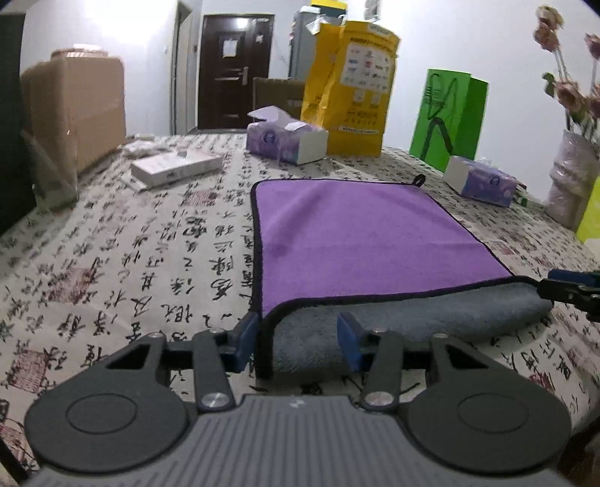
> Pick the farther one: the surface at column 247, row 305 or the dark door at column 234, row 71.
the dark door at column 234, row 71
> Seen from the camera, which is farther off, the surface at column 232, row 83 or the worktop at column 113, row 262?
the surface at column 232, row 83
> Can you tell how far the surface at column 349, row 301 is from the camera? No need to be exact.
8 inches
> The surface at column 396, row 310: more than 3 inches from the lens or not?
yes
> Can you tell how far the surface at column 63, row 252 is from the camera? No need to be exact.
8 inches
